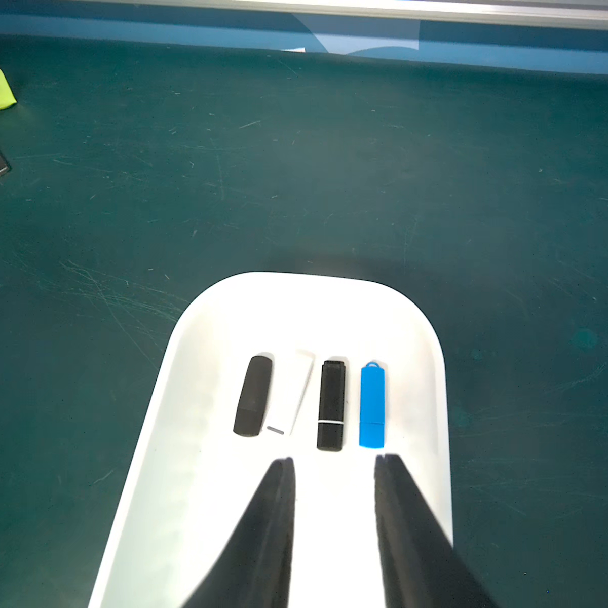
State the distance between the gripper fingertips and the slim white drive at (x=295, y=392). [centimetres] -> 16.4
gripper has to go left to reach the blue drive at (x=371, y=405)? -> nope
Please estimate the fingertips' distance from the dark grey drive at (x=253, y=394). [centimetres] -> 16.6
Is the black drive at (x=331, y=405) less than 40 cm from the gripper's fingertips? -> yep
